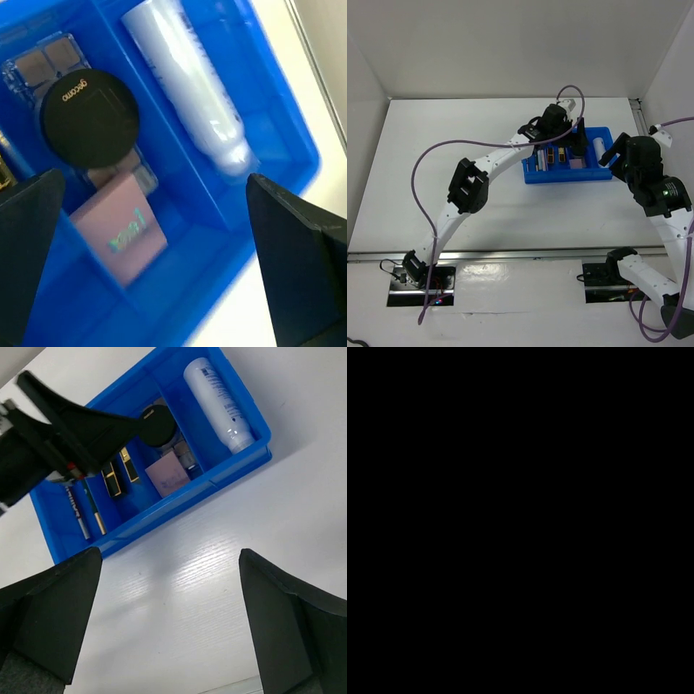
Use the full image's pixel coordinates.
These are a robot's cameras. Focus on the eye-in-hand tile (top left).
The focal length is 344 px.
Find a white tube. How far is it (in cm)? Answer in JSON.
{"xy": [188, 90], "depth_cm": 25.4}
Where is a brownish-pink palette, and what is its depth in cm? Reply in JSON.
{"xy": [36, 68], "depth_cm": 21.4}
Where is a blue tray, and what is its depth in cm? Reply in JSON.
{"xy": [280, 116], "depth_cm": 25.8}
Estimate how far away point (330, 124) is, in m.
0.417
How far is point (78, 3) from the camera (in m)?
0.186
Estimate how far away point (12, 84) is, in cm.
21.0
